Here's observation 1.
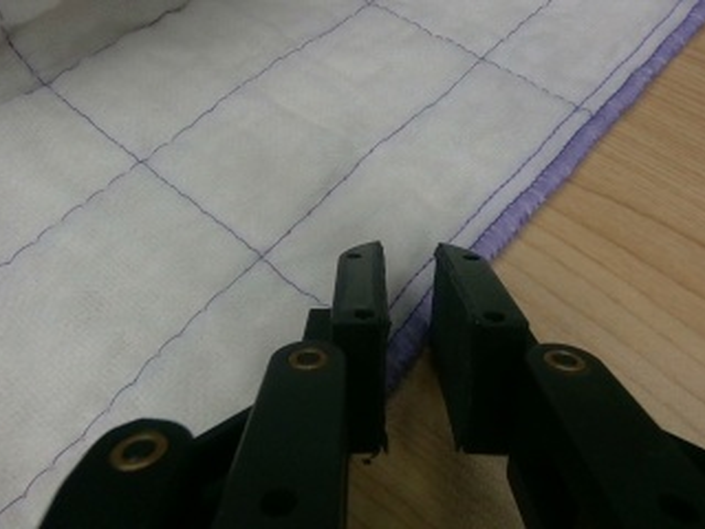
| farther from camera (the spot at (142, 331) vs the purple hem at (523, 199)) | The purple hem at (523, 199) |
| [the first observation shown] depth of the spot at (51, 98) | 144 mm |
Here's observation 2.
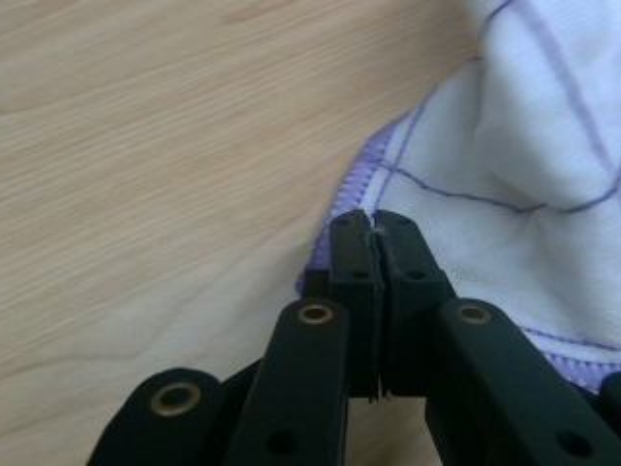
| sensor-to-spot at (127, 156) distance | 141 mm |
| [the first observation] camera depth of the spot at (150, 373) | 106 mm |
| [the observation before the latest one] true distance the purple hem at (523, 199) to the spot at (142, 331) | 103 mm |
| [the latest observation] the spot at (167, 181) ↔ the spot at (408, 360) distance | 94 mm |
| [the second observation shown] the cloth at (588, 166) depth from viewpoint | 92 mm |
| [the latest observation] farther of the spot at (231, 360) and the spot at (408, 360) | The spot at (231, 360) |
